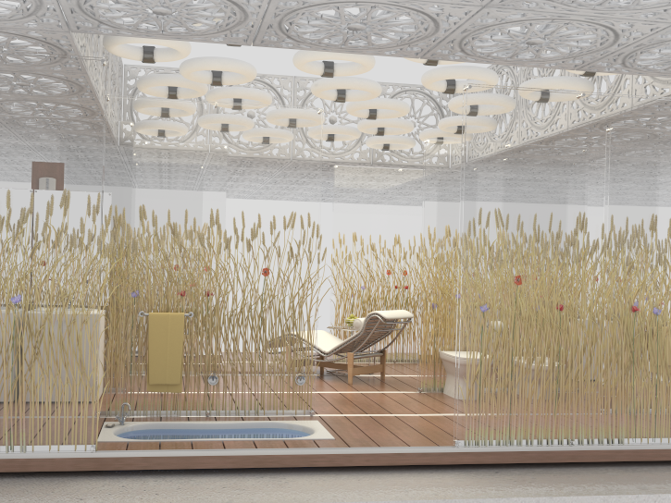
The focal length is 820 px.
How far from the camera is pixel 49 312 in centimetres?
530

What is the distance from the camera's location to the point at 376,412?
283 inches

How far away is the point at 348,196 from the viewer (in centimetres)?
1084

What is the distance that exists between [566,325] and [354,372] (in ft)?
11.0

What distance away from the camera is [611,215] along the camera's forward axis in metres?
6.11

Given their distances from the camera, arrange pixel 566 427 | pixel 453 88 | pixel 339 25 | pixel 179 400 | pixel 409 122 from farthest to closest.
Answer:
pixel 409 122
pixel 453 88
pixel 179 400
pixel 566 427
pixel 339 25

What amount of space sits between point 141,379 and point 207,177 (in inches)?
68.7

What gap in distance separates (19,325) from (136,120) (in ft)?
6.93

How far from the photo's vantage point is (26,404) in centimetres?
527

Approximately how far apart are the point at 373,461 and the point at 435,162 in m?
3.70

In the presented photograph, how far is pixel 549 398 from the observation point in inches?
236

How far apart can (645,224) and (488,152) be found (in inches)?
52.7

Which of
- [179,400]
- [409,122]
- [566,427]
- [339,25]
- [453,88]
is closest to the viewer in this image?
[339,25]

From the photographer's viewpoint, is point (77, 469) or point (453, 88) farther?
point (453, 88)

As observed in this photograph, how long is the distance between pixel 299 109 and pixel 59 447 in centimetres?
331

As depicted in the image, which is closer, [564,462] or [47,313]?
[47,313]

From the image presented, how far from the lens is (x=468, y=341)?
19.3 feet

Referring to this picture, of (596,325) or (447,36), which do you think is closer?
(447,36)

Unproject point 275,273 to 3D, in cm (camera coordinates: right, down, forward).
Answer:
(-50, 18, 686)

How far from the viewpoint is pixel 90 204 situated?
536cm

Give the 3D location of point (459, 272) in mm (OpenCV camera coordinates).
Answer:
(895, 151, 5947)

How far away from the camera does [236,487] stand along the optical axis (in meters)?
5.23

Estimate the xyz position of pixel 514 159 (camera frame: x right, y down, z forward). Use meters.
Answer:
(1.29, -0.66, 5.96)
